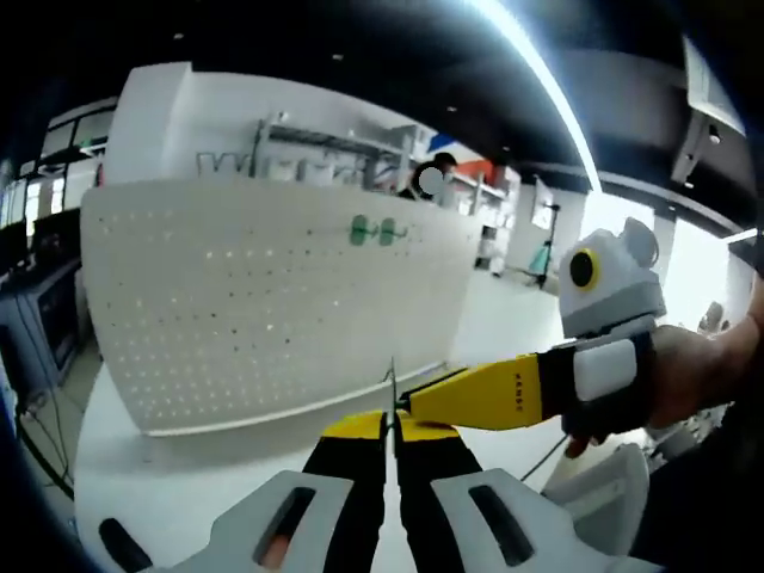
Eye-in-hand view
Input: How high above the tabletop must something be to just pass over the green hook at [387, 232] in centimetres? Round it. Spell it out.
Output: thirty-three centimetres
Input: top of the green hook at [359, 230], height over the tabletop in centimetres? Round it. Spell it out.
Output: thirty-three centimetres
